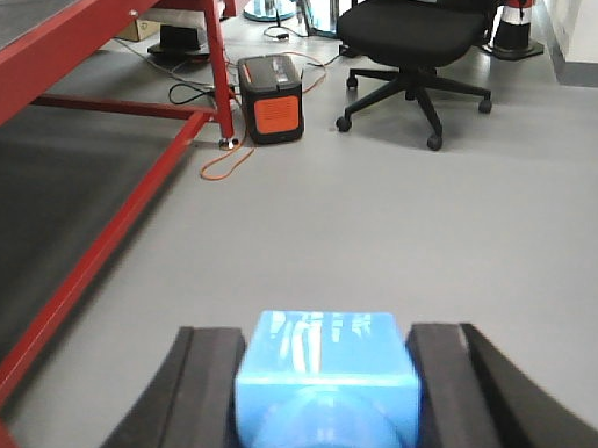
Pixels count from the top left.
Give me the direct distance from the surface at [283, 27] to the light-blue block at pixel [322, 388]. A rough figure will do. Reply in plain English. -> The segment joining the surface at [283, 27] and the light-blue block at pixel [322, 388] has a length of 3.2 meters.
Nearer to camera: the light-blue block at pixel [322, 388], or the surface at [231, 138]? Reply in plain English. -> Looking at the light-blue block at pixel [322, 388] and the surface at [231, 138], the camera sits closer to the light-blue block at pixel [322, 388].
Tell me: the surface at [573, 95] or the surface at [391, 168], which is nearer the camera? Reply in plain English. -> In the depth comparison of the surface at [573, 95] and the surface at [391, 168], the closer one is the surface at [391, 168].
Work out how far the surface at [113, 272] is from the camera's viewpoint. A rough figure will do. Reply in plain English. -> The range from the camera to the surface at [113, 272] is 1.7 meters.
